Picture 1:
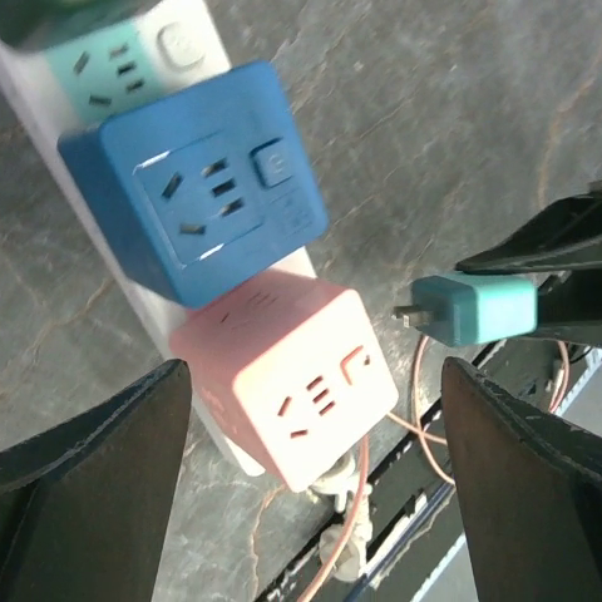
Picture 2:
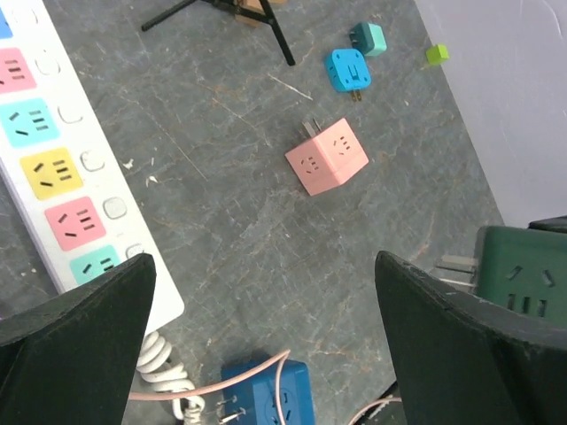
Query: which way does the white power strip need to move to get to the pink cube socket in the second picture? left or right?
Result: Right.
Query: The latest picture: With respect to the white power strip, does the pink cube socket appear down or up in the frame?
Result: Down.
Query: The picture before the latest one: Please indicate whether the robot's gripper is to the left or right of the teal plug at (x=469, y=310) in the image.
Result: Left.
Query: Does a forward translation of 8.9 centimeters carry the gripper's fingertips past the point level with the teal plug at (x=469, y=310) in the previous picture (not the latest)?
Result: Yes.
